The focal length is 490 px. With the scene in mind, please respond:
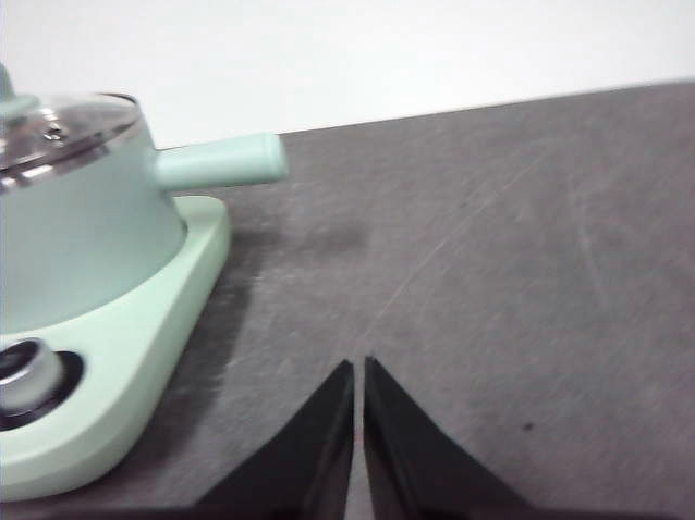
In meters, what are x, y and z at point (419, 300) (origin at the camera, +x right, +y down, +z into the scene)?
(0.050, 0.028, 0.336)

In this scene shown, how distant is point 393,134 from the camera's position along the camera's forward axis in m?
0.63

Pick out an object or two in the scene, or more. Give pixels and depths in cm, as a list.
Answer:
- mint green steamer (81, 232): 27.2 cm
- steel knob (26, 374): 22.6 cm

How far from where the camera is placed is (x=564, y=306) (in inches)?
12.13

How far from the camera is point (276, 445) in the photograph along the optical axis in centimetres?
8.2

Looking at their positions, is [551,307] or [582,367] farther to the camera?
[551,307]

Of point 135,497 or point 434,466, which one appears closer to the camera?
point 434,466

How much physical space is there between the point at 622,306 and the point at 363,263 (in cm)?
18.0

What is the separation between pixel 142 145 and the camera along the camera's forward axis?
0.983ft

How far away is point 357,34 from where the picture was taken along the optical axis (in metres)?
0.63

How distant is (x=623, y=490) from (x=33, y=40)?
798 millimetres

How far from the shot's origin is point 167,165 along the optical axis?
1.011 feet

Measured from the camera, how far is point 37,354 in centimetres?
23.3

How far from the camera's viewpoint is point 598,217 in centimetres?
38.8

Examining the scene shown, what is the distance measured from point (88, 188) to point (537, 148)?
431 millimetres

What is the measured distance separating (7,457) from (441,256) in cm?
28.8

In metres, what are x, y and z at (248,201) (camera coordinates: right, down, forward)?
(-0.104, -0.062, 0.523)

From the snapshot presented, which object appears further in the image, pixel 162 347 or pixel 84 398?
pixel 162 347
